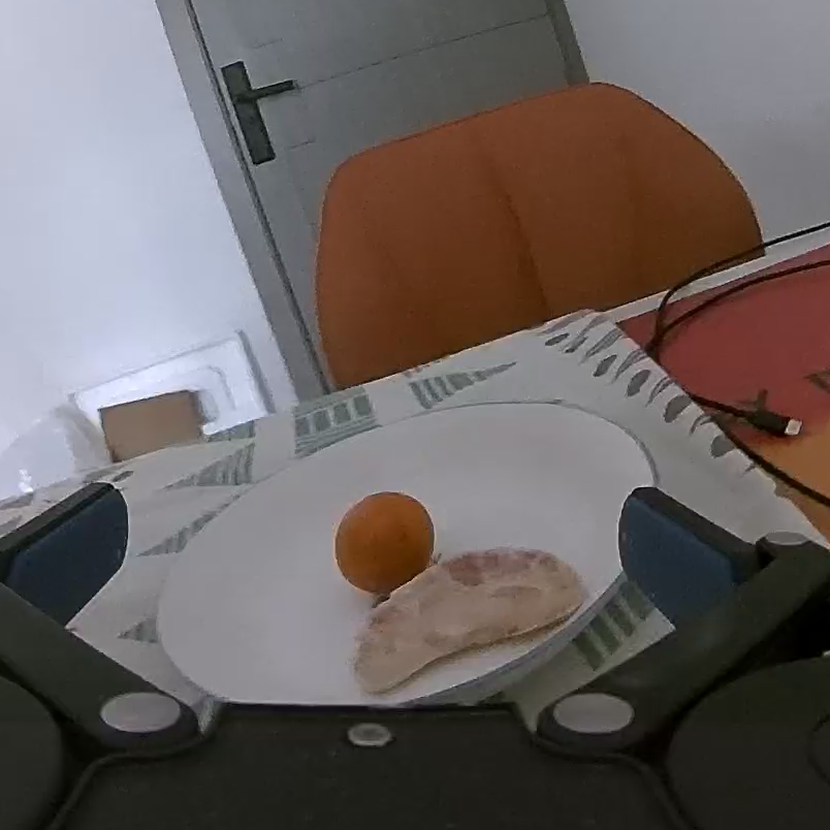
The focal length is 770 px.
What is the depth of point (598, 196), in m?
0.807
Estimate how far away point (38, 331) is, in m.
1.752
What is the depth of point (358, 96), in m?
1.686
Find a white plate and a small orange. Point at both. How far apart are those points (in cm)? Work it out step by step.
White plate: at (257, 614), depth ≈ 30.9 cm
Small orange: at (384, 539), depth ≈ 30.2 cm
Gap across the image ≈ 6.6 cm
Depth gap = 30.9 − 30.2 = 0.7 cm
Distance = √(gap across the image² + depth gap²) = √(6.6² + 0.7²) = 6.6 cm
